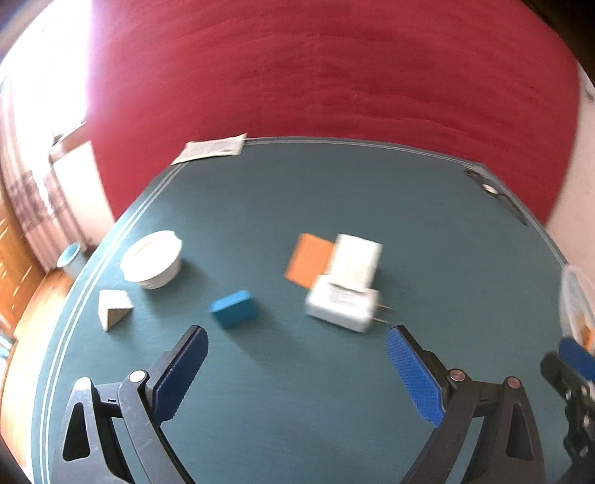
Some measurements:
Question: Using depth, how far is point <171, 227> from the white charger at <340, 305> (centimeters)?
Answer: I'd say 21.9 centimeters.

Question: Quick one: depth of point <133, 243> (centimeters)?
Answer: Roughly 23.0 centimeters from the viewpoint.

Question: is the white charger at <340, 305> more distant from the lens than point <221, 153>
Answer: no

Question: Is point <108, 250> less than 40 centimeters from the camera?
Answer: yes

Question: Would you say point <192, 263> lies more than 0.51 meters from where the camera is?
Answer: no

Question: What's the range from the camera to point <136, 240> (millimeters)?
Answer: Point <136, 240> sits about 233 millimeters away.

